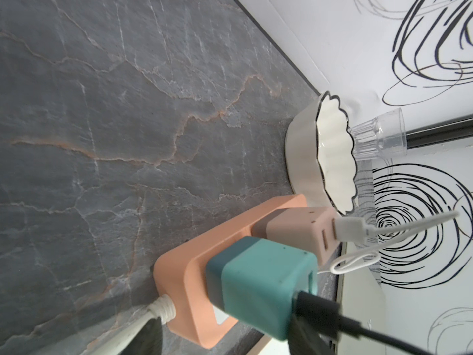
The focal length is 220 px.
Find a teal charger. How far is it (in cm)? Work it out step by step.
Location: (259, 272)
Opposite edges: (216, 255), (294, 296)
Apparent span = √((294 − 216)² + (296 − 255)²) = 88 px
Real span ≈ 4.4 cm
Distance = focal length × real span / apparent span = 220 × 4.4 / 88 = 11.0 cm
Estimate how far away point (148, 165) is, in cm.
13.7
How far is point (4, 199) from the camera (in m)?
0.090
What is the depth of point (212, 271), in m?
0.114
